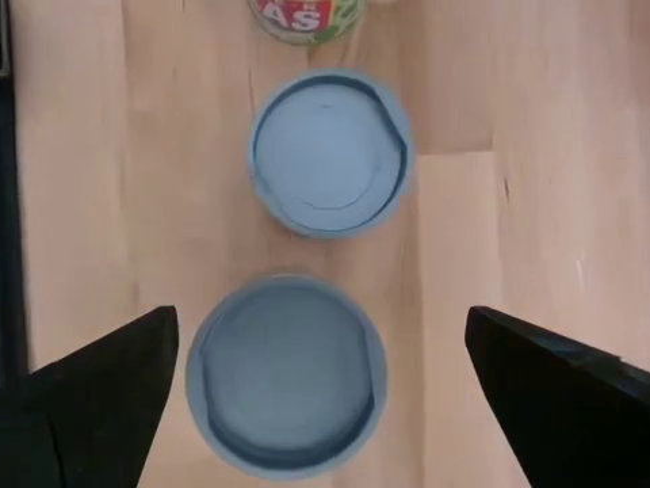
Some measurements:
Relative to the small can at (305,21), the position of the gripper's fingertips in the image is lower.
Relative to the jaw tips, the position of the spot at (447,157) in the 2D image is higher.
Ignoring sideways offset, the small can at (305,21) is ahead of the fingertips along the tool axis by 124 mm.
